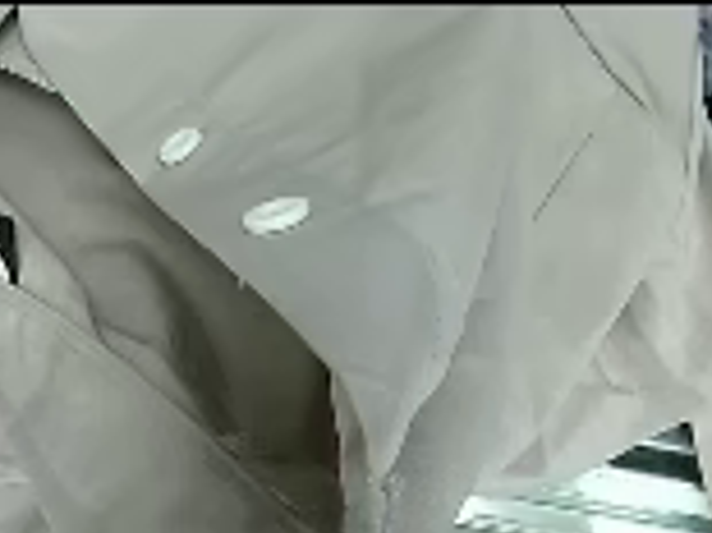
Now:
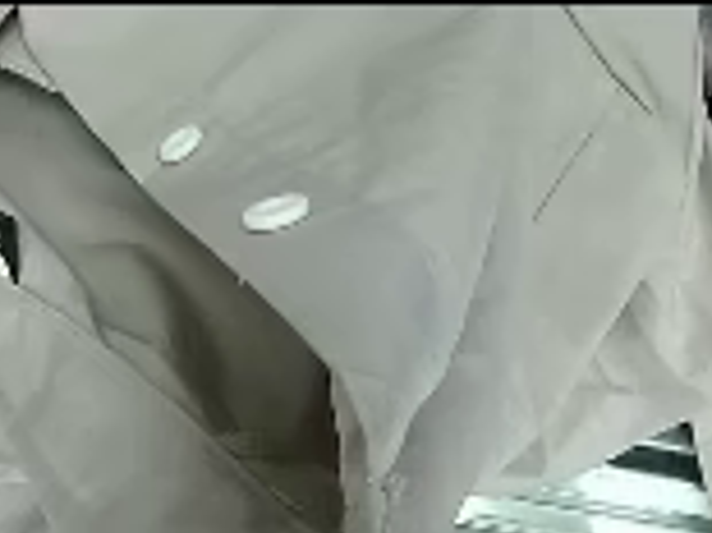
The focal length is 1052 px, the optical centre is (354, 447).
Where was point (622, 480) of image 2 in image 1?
[621, 480]
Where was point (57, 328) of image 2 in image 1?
[55, 330]
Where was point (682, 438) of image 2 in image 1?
[682, 439]
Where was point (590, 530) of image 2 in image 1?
[589, 530]
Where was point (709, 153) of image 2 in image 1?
[709, 154]
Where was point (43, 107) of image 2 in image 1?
[42, 108]
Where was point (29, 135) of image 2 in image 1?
[27, 136]
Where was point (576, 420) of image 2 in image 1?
[575, 420]
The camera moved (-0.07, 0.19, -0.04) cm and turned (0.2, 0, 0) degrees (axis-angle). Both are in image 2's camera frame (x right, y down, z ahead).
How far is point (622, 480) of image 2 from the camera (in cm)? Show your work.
In image 1: (621, 480)
Lens distortion: small
With the camera's turn undone = (621, 480) rotated by (-0.2, 0, 0) degrees = (621, 484)
Shift in y = 484 - 480 = 4 px, too small to triangulate
Estimated depth ~ 43.5 cm
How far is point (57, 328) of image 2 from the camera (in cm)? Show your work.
In image 1: (55, 330)
Lens distortion: small
With the camera's turn undone = (55, 330) rotated by (-0.2, 0, 0) degrees = (55, 334)
Shift in y = 334 - 328 = 6 px, too small to triangulate
Estimated depth ~ 33.3 cm
